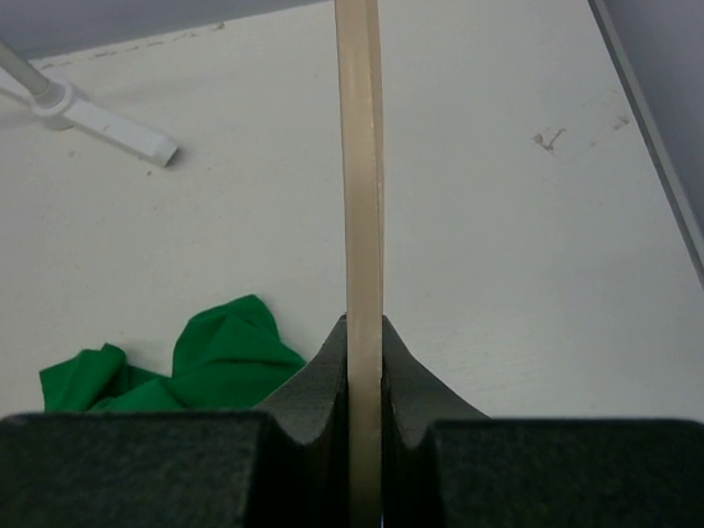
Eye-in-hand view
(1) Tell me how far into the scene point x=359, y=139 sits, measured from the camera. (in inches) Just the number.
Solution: 3.8
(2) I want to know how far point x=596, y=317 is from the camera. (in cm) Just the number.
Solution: 44.9
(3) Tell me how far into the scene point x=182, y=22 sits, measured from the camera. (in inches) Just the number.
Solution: 25.7
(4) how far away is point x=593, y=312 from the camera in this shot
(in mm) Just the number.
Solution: 451
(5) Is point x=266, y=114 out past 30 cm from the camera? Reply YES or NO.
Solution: YES
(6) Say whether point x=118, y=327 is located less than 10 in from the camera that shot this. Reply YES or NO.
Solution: NO
